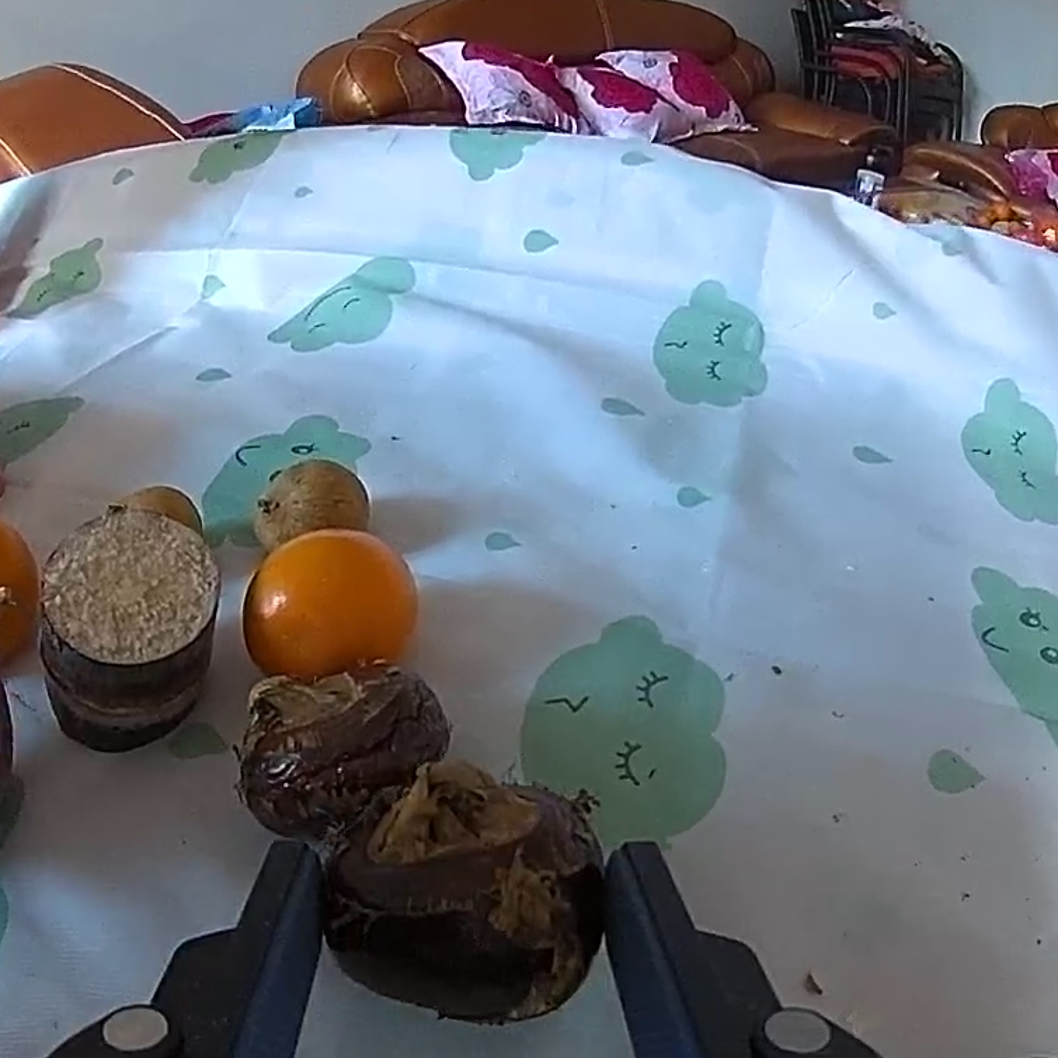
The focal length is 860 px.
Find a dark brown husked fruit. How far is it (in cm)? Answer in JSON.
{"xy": [466, 894], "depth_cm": 10.9}
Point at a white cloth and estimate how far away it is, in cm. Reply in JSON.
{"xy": [700, 400], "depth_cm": 27.4}
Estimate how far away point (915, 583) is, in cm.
20.6
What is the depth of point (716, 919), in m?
0.142
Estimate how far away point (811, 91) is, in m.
3.109
